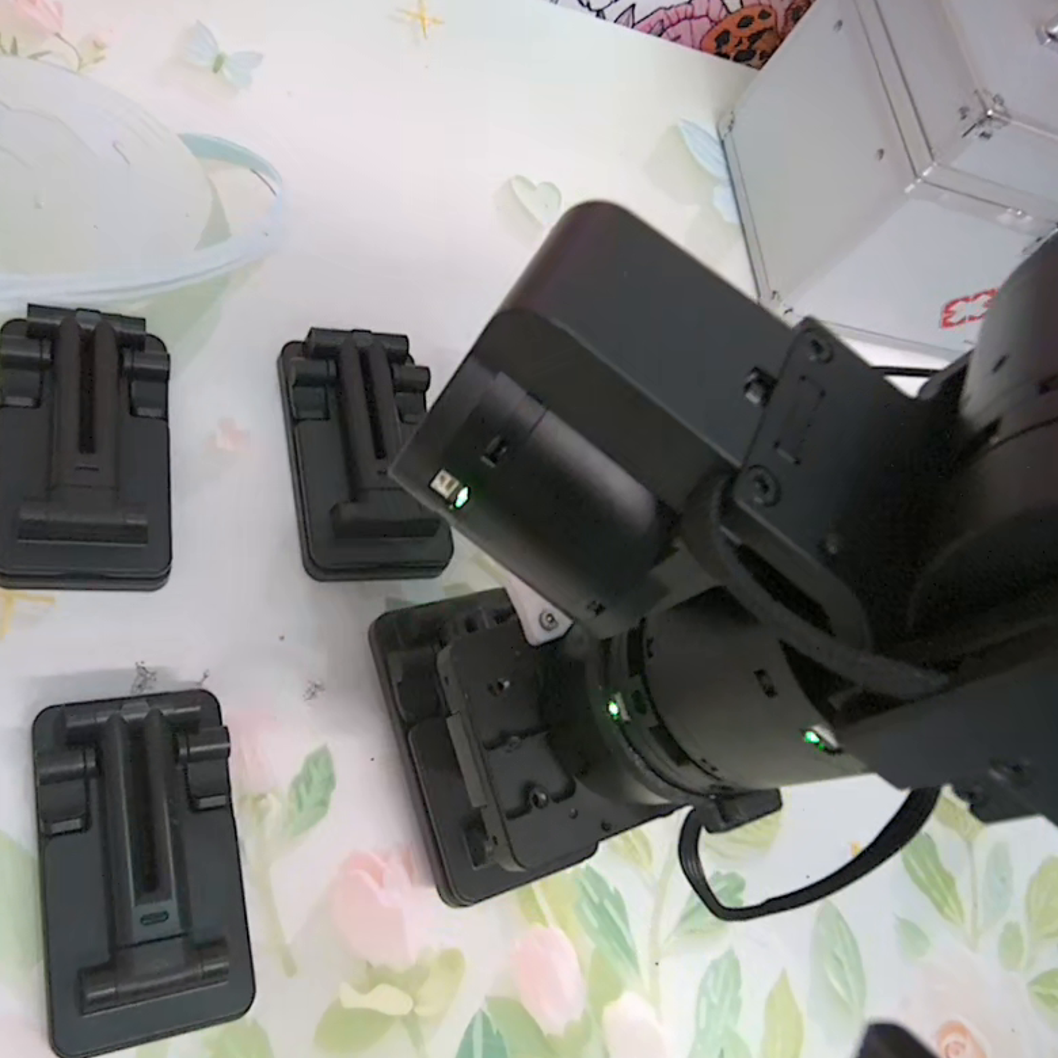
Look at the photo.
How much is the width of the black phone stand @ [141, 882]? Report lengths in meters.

0.068m

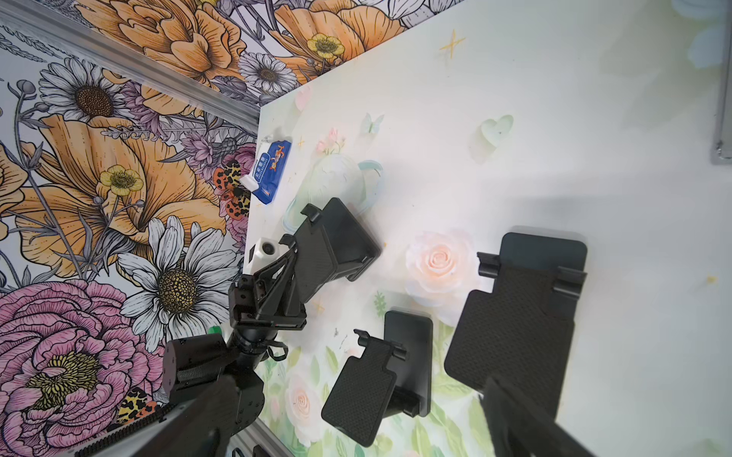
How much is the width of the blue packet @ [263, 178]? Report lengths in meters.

0.066m

